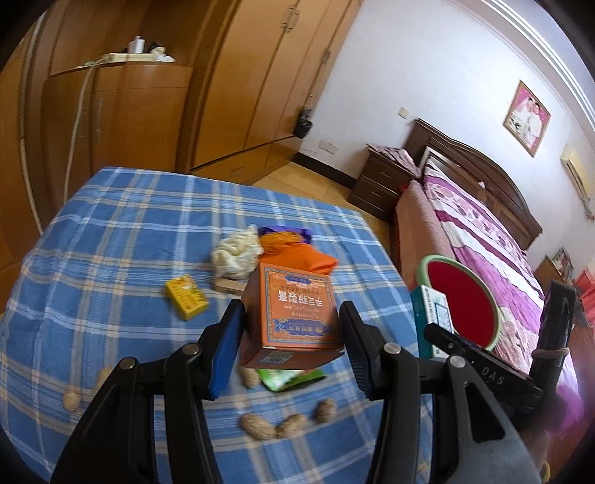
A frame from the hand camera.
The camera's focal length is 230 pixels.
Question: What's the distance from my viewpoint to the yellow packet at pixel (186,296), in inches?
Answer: About 7.6 inches.

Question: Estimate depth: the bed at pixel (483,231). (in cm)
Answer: It's 138.5 centimeters away.

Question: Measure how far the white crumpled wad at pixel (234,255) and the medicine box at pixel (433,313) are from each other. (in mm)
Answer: Approximately 225 millimeters.

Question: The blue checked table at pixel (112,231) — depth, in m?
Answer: Roughly 0.223 meters.

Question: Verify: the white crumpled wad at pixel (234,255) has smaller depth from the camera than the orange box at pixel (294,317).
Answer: No

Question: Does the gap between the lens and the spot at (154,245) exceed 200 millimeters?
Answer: Yes

